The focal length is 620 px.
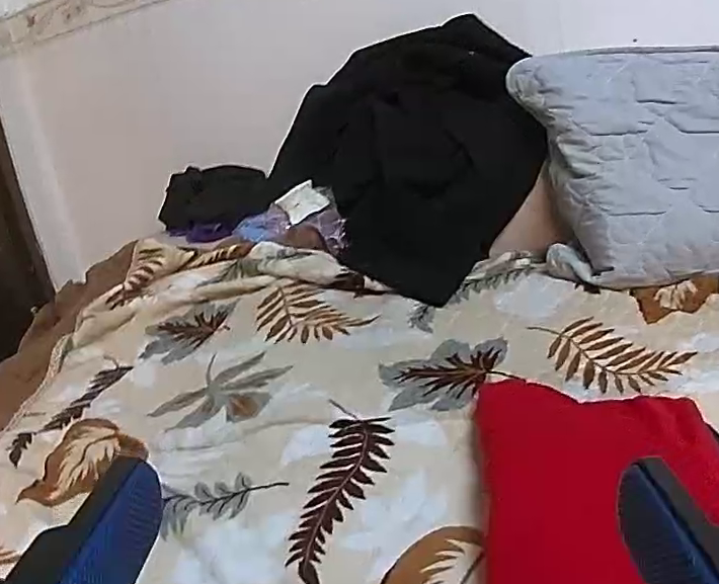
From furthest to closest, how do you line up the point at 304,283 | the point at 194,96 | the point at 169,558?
the point at 194,96 → the point at 304,283 → the point at 169,558

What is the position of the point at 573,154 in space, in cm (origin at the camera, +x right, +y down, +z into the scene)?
(28.4, -18.4, 77.8)

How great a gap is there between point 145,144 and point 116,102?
0.381ft

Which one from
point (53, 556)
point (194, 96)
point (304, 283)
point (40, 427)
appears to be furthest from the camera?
point (194, 96)

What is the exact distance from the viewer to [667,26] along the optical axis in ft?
3.28

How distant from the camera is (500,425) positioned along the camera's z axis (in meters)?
0.50

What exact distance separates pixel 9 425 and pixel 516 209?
2.472 feet

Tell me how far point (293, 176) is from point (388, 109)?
0.24 meters

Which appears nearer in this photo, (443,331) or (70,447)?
(70,447)

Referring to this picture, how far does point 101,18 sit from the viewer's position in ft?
3.83

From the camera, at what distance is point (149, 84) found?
1219mm

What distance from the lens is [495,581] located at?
36.5cm

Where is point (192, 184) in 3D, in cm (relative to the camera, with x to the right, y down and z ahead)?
(-33.8, -21.6, 121.4)

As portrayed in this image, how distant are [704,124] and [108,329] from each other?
888 mm

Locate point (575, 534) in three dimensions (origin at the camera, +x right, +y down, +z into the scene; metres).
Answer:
(0.143, 0.163, 0.375)

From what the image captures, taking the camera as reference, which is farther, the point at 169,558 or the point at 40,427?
the point at 40,427

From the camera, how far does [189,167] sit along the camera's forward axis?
1.27 meters

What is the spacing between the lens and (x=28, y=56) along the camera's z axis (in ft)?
4.02

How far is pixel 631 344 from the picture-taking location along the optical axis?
2.137ft

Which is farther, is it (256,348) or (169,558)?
(256,348)

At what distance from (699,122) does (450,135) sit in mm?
368

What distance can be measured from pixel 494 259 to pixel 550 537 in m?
0.55

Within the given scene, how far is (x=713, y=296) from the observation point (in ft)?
2.23
